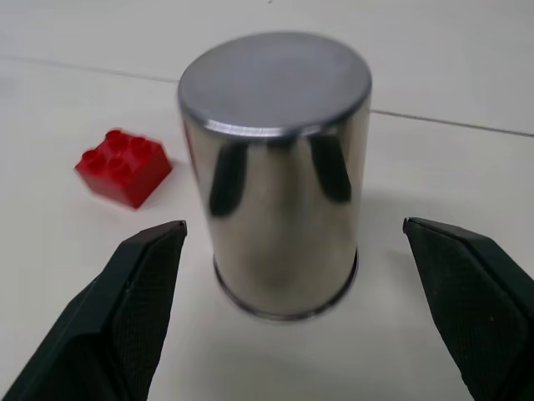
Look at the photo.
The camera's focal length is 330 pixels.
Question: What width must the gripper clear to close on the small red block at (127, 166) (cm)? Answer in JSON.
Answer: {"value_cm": 3.5}

